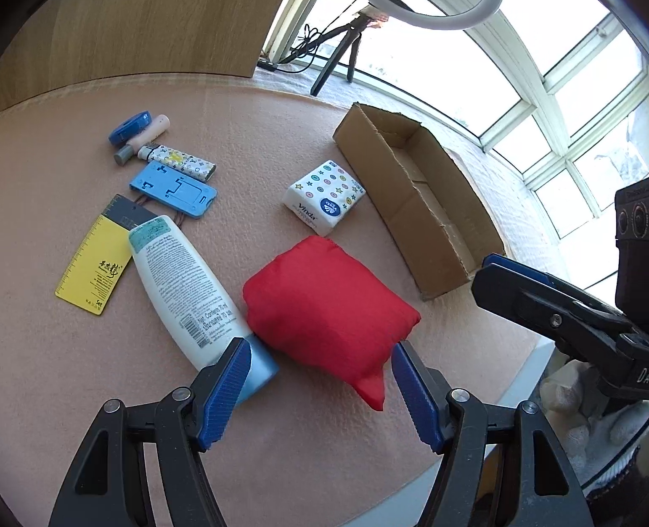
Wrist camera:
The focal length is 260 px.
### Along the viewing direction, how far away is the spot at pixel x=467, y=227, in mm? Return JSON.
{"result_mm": 361}

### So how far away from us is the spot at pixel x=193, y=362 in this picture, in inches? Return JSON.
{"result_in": 5.3}

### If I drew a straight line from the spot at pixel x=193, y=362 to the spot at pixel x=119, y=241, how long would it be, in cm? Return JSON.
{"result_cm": 11.2}

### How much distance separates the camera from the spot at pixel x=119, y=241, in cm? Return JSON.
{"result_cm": 15.3}

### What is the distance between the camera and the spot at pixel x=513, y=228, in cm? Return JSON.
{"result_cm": 60.3}

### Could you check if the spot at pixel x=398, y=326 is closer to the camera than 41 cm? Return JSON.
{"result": true}

